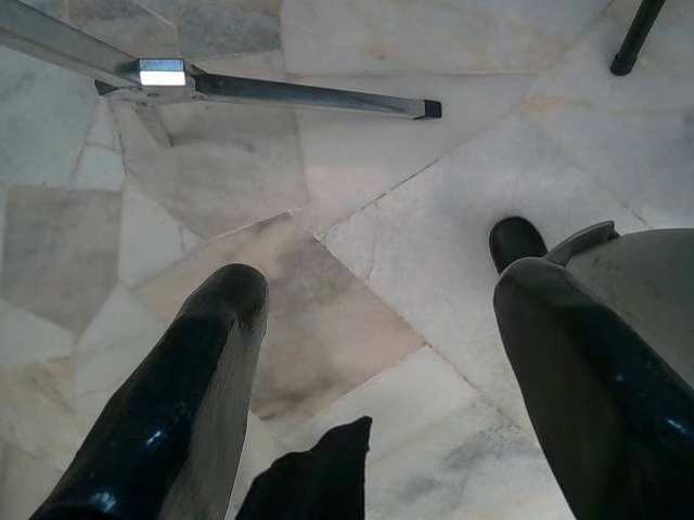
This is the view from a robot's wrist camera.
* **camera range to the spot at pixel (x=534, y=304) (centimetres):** 8.4
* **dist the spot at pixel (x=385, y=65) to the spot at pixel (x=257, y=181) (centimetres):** 24.7
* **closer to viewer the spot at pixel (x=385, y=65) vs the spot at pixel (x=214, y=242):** spot at pixel (x=385, y=65)
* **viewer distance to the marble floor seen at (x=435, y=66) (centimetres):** 58.8
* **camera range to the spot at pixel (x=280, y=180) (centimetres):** 65.1
